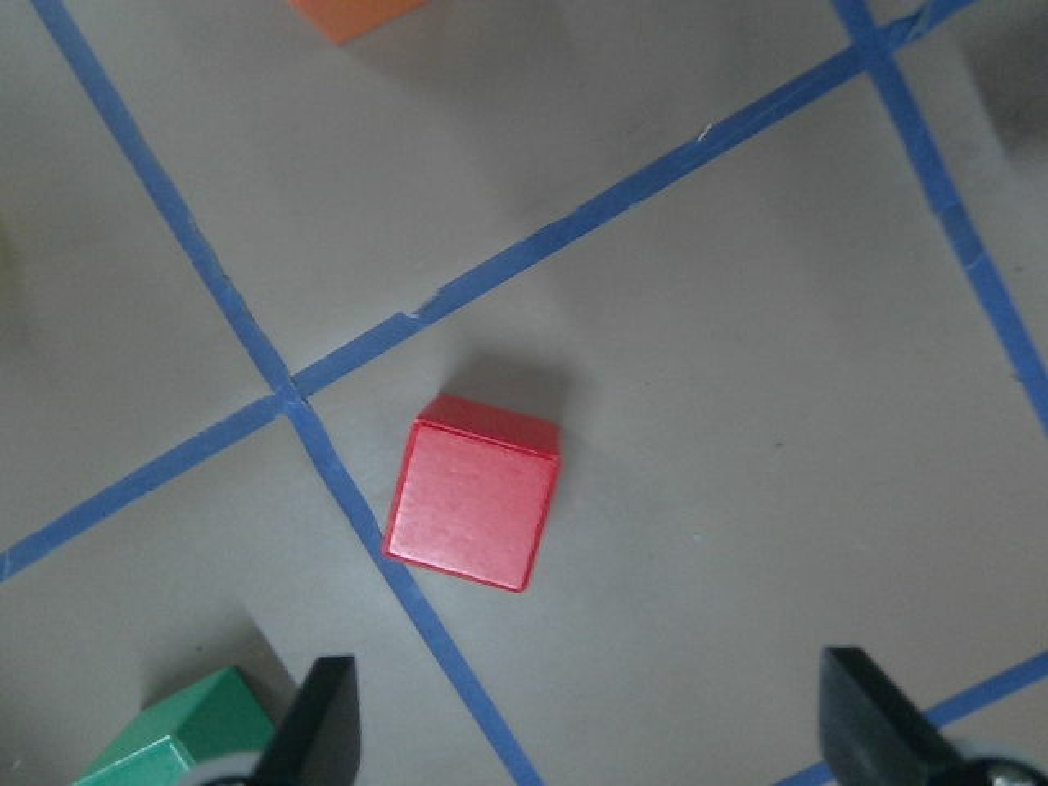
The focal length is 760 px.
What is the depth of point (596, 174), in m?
0.273
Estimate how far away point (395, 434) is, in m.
0.292
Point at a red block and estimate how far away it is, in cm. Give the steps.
Position in the image: (482, 465)
Edge pixels: (401, 472), (547, 510)
Apparent size = √((547 − 401)² + (510 − 472)²) = 151 px
Actual size ≈ 4.8 cm
Distance from the camera = focal length × actual size / apparent size = 760 × 4.8 / 151 = 24.2 cm
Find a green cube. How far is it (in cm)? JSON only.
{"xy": [213, 719], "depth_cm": 28.2}
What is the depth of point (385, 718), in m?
0.310
